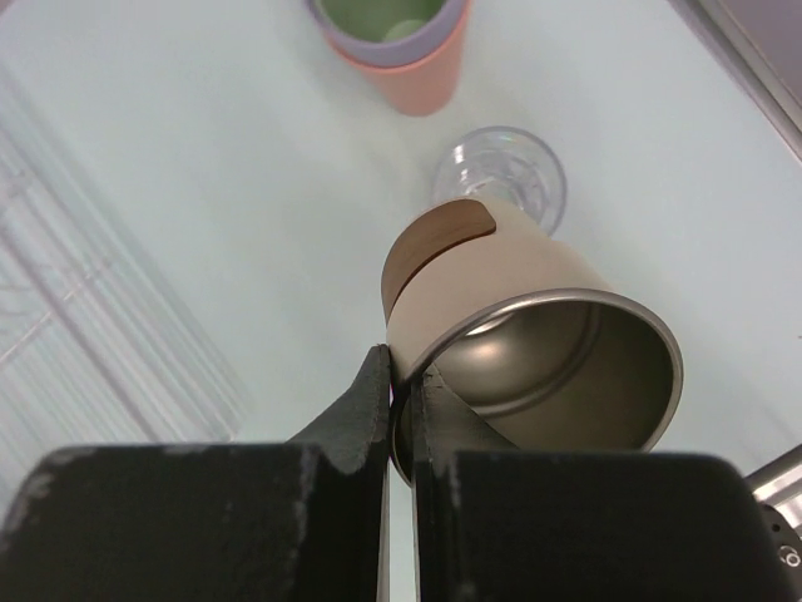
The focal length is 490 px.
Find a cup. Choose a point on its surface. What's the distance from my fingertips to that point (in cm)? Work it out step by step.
Where the fingertips would meet: at (402, 359), depth ≈ 14.9 cm
Cup: at (560, 360), depth ≈ 17.6 cm
Ahead = object depth - fingertip depth = 17.6 - 14.9 = 2.7 cm
Right of the fingertips ≈ 5.7 cm
Down from the fingertips ≈ 0.3 cm
Total distance = √(ahead² + right² + down²) = √(2.7² + 5.7² + 0.3²) = 6.3 cm
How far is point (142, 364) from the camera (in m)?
0.44
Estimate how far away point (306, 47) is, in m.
0.40
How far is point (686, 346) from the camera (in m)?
0.37
